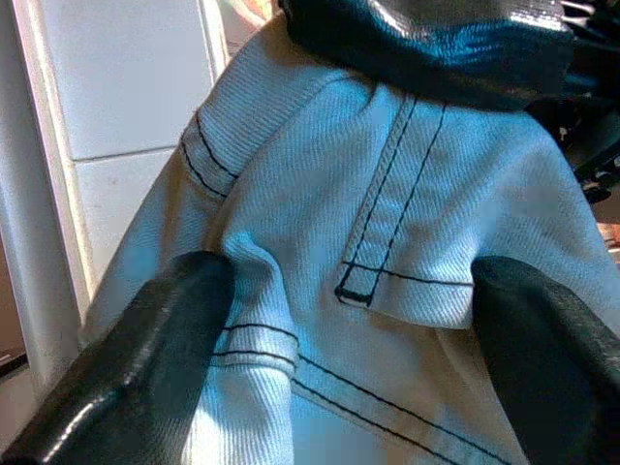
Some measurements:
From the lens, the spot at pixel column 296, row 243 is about 93 millimetres away.
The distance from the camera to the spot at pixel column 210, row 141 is 98 millimetres.
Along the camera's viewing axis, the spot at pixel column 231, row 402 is 85 millimetres out.
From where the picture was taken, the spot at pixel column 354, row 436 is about 103 millimetres away.
